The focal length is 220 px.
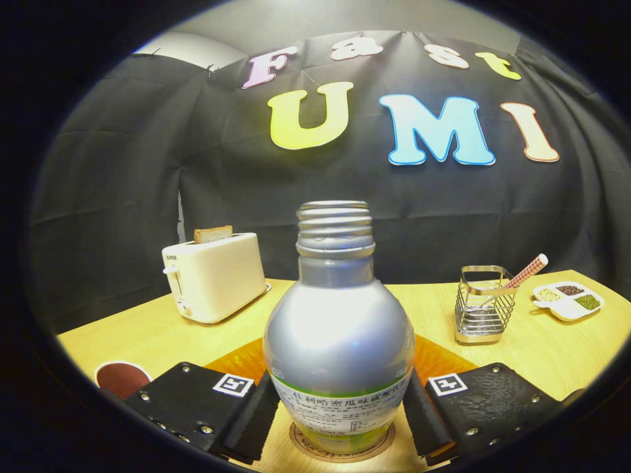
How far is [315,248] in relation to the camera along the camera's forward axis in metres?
0.077

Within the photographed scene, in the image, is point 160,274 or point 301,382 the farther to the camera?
point 160,274

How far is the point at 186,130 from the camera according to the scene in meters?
0.830

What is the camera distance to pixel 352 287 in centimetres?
7.7

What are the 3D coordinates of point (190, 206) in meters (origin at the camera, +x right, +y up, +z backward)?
(-0.564, 0.157, -0.844)

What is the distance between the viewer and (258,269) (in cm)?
48.9

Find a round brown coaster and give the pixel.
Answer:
(319, 454)

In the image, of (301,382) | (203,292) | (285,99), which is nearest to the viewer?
(301,382)

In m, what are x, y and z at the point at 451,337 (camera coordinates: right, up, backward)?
(0.172, -0.151, -0.208)

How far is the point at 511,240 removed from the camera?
1.373ft

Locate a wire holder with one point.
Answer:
[483,312]

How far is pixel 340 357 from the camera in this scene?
0.061m

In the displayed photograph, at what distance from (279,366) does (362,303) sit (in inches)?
1.76

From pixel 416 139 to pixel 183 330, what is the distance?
0.764 metres

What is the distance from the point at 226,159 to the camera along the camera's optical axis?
2.436 feet

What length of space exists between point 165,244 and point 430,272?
1.042 meters

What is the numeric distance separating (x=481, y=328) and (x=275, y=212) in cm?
63.9

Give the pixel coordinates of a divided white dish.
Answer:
[568, 300]

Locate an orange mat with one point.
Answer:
(439, 362)

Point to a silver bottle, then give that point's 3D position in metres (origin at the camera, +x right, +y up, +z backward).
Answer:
(337, 328), at (0.007, -0.036, -0.067)

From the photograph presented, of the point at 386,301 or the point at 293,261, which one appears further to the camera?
the point at 293,261

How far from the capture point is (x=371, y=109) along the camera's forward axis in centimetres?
53.4

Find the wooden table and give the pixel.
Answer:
(146, 335)
